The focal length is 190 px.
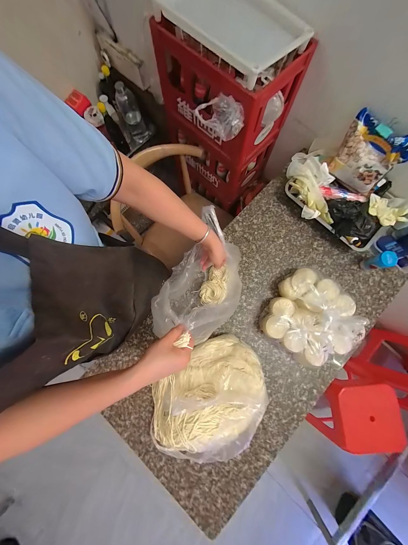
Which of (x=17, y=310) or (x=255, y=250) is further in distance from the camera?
(x=255, y=250)

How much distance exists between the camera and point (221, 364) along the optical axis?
522 millimetres

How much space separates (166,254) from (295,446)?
165.3cm

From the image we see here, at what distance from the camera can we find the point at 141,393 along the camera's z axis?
0.593m

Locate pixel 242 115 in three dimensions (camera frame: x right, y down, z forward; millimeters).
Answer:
(114, -460, 549)

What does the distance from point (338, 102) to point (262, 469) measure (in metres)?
1.306

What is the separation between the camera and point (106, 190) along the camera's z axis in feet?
0.880

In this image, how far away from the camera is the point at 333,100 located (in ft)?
2.411

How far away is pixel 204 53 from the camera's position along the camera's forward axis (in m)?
0.538

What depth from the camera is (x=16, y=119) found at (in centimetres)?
16.1

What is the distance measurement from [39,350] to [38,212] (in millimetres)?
156

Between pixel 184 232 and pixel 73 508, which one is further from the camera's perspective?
pixel 73 508

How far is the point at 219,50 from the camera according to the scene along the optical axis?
488 mm

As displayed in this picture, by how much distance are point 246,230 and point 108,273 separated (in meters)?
0.521

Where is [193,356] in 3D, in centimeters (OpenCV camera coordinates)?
(-3.1, 24.6, 55.4)

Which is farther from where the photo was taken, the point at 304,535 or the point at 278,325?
the point at 304,535

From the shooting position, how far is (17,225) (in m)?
0.184

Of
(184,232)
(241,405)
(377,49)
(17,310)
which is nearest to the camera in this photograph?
(17,310)

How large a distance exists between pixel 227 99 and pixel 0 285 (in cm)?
67.5

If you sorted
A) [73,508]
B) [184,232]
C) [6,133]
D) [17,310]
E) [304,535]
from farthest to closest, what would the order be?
[73,508] > [304,535] > [184,232] > [17,310] > [6,133]

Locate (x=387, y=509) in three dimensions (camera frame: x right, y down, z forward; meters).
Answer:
(1.131, 1.460, 1.157)

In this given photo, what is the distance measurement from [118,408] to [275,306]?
22.95 inches

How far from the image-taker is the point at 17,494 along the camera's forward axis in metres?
1.105
